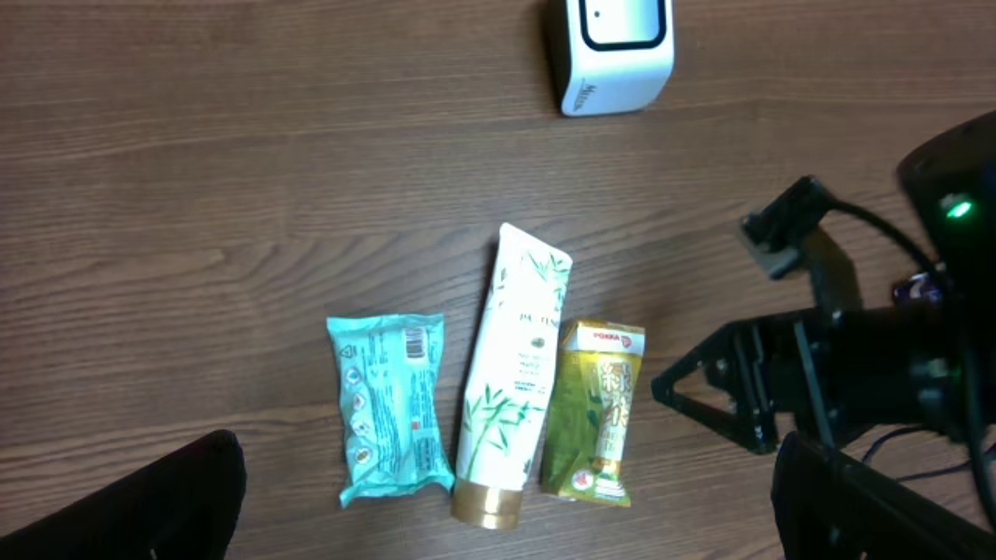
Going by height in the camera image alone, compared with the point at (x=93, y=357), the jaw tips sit lower.
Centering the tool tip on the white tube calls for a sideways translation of 0.010 metres to the right.
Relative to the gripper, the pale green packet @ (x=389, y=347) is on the left.
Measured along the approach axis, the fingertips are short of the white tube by 0.233 metres.
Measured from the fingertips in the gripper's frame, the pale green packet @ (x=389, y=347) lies 0.079 metres to the left, 0.131 metres down and 0.236 metres forward.
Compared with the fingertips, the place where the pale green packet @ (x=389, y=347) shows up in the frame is higher.
